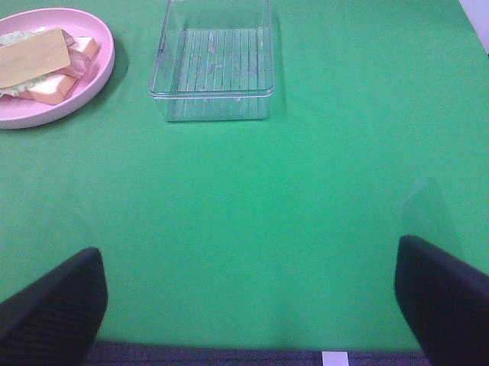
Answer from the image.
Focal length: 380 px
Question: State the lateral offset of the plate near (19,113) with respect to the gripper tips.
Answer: Left 25.3 cm.

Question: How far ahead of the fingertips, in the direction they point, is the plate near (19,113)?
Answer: ~34.4 cm.

